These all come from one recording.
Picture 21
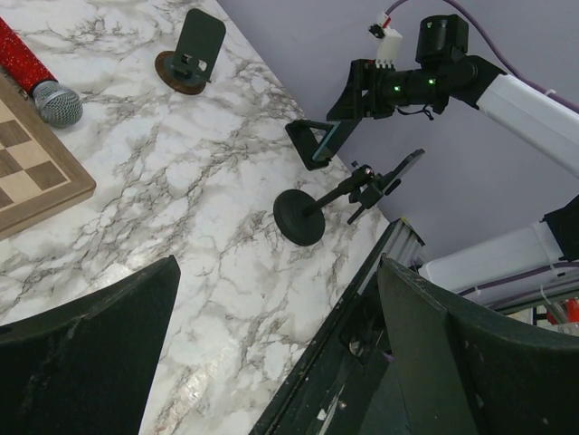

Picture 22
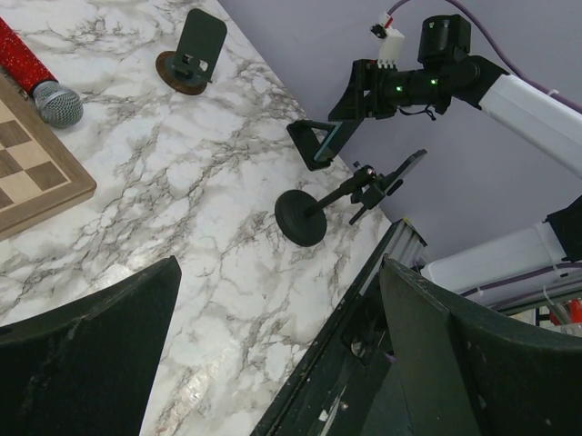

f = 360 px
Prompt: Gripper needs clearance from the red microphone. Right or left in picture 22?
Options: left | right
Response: right

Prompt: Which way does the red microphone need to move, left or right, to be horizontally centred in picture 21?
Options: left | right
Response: right

